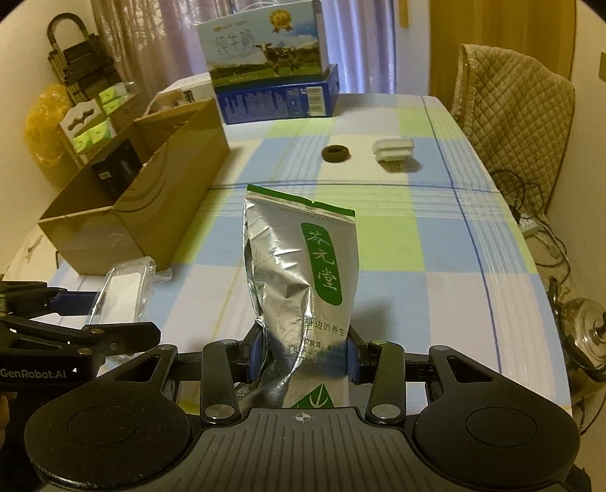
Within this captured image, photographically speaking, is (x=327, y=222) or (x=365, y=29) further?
(x=365, y=29)

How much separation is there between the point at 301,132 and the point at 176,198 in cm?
32.6

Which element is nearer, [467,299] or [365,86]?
[467,299]

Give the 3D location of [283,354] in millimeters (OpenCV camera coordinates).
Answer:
(-8, 39, 115)

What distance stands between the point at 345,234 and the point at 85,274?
1.515 feet

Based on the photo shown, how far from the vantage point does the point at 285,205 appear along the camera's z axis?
154 mm

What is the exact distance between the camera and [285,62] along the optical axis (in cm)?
51.7

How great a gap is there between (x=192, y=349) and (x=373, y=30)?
159.3 centimetres

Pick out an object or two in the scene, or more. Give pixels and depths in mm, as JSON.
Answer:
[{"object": "green label", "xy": [323, 265], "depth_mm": 133}, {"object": "padded chair", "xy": [511, 125], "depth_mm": 587}]

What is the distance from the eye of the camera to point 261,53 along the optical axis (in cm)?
50.3

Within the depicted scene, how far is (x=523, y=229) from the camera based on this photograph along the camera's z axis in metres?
0.675

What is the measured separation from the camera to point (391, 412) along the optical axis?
0.187ft

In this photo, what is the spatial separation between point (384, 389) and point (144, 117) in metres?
0.659

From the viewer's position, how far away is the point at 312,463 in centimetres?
4.3

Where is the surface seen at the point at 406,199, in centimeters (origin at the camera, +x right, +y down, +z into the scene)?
(15.4, -9.1, 39.2)

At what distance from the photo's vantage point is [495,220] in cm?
34.2

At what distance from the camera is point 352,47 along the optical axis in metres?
1.189

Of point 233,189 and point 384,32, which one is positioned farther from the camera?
point 384,32
